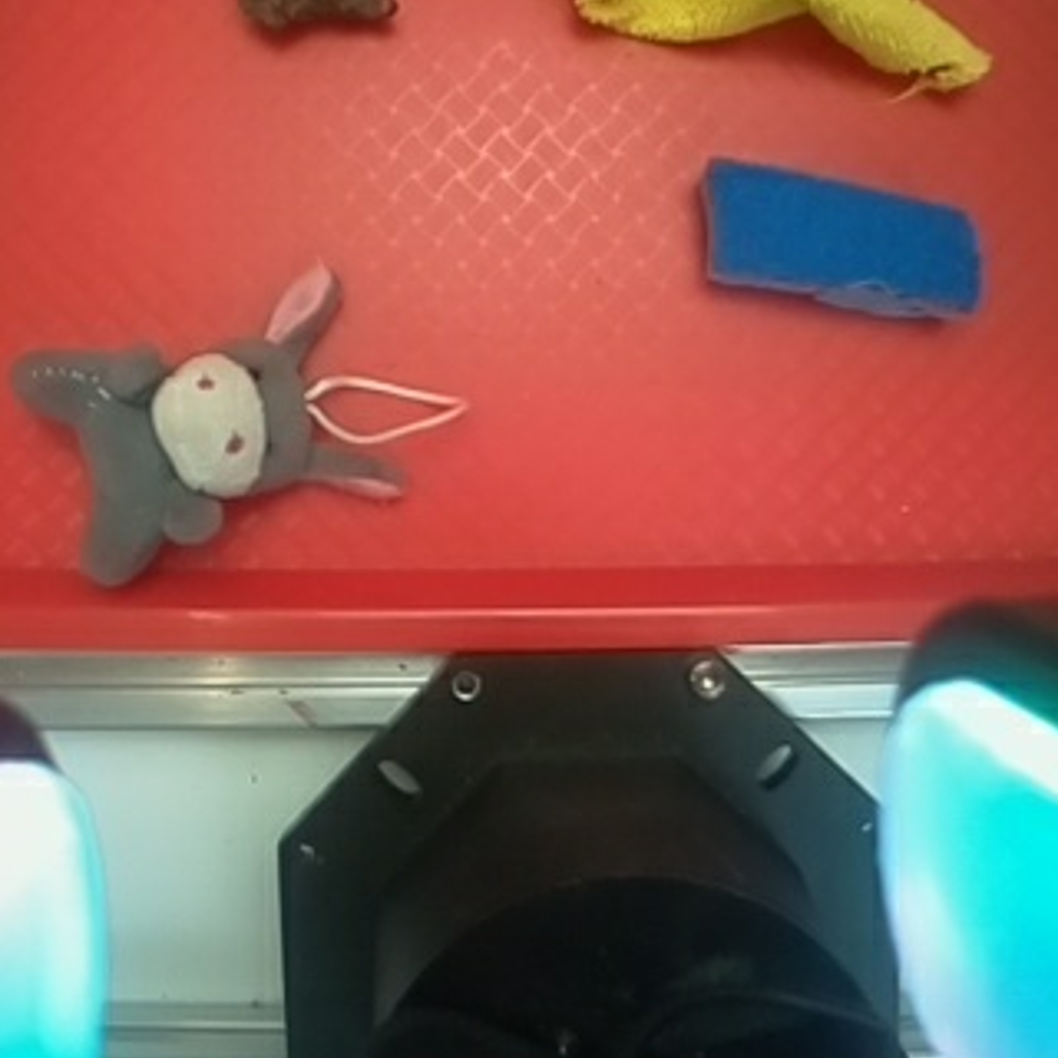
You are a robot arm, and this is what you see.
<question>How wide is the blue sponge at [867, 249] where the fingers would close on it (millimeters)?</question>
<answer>29 millimeters</answer>
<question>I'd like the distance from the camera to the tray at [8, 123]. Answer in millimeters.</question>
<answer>291 millimeters</answer>
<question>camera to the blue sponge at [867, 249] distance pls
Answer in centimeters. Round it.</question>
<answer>27 centimeters</answer>
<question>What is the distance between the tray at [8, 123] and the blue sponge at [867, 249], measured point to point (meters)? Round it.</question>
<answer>0.23 meters</answer>
